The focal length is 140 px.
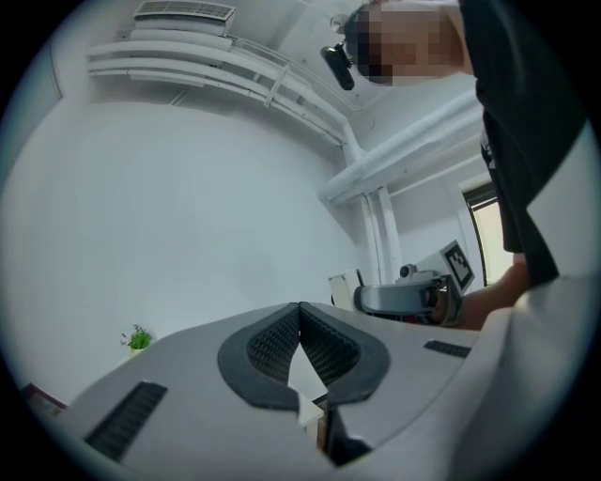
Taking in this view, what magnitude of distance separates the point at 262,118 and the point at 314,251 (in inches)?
60.24

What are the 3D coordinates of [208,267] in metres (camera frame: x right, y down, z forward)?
(-0.534, 0.161, 0.732)

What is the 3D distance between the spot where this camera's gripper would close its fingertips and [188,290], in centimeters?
84.8

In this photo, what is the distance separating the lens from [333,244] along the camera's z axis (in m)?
1.370

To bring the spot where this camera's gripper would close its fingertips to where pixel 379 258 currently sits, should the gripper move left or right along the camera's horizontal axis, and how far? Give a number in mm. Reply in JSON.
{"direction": "right", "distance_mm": 685}

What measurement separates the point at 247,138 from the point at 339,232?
1.288 meters

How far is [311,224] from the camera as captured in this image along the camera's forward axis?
4.134ft

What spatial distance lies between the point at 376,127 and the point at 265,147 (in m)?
1.207

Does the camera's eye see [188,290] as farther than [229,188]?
No

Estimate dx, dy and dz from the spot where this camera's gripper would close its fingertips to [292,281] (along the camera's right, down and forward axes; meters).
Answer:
(-0.063, 0.257, 0.912)

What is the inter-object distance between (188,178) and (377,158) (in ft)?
4.378

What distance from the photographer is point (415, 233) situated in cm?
105.6

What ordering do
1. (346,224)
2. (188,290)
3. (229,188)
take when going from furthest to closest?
(346,224)
(229,188)
(188,290)

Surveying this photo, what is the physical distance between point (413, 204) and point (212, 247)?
1.642 m

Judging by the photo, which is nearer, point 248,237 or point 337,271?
point 248,237

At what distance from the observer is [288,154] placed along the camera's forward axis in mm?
1329

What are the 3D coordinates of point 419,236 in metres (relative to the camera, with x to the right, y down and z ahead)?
(1.046, -0.029, 1.030)

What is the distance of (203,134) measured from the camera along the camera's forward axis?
85.8 cm

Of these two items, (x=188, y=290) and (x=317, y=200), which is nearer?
(x=188, y=290)

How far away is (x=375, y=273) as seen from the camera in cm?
113.1

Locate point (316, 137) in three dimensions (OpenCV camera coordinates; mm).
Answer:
(237, -1434, 1734)

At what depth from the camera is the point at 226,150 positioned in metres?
0.956

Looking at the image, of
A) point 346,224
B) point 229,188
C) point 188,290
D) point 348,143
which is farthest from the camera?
point 346,224

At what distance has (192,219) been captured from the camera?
2.402 ft

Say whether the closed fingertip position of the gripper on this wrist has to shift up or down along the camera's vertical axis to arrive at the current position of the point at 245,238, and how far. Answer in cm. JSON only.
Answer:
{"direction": "up", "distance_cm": 6.3}

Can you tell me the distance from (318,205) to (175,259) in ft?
4.073

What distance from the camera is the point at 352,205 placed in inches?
66.41
